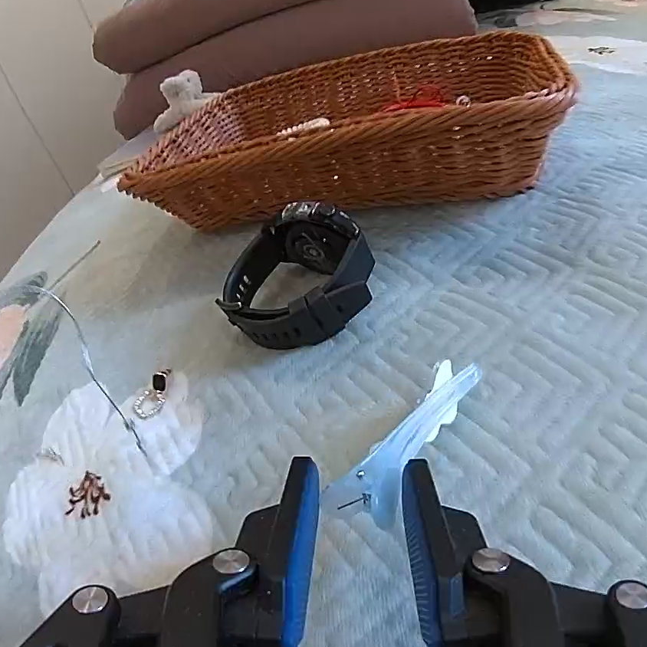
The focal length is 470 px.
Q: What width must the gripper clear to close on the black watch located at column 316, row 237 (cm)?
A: 7
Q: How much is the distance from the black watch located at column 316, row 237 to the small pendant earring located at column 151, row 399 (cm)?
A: 11
